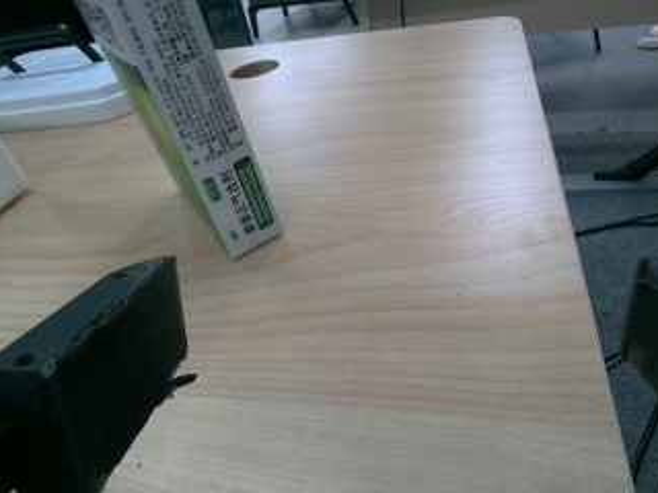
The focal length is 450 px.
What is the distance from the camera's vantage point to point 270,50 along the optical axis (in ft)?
1.591

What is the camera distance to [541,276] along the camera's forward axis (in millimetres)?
163

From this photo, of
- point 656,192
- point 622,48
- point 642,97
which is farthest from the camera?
point 622,48

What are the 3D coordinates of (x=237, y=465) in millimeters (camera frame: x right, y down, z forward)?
(-27, 64, 133)

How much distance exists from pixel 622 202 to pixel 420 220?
3.736 feet

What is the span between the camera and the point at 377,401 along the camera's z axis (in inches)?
5.48

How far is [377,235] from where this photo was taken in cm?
20.3

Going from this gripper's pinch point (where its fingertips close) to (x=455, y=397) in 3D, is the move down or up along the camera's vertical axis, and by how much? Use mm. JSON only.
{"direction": "down", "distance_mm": 40}

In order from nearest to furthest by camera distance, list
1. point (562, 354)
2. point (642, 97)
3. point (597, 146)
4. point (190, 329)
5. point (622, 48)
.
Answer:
point (562, 354), point (190, 329), point (597, 146), point (642, 97), point (622, 48)

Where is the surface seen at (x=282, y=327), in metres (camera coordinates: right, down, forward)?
(-0.017, 0.031, 0.172)

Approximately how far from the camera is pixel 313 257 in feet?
0.657

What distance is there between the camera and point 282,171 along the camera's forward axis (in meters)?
0.268

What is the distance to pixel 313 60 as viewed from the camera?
1.398 feet

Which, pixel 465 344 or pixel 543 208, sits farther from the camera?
pixel 543 208

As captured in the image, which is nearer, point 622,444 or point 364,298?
point 622,444

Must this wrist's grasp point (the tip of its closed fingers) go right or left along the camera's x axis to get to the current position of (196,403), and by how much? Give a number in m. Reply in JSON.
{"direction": "left", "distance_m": 0.062}

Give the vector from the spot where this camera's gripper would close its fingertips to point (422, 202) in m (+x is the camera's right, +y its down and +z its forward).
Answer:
(0.028, -0.028, 0.104)

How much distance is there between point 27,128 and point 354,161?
0.332 meters

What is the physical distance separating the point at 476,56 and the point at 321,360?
305 mm

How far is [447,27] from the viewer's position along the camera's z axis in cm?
43.5

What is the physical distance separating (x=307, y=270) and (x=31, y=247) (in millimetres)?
167

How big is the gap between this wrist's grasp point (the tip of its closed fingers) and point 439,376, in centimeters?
4.9

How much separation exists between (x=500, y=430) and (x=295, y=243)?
12.1 cm

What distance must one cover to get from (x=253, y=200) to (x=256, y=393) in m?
0.085

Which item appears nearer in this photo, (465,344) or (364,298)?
(465,344)

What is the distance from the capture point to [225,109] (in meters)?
0.175

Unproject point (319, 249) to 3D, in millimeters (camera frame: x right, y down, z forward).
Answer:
(-4, 1, 203)
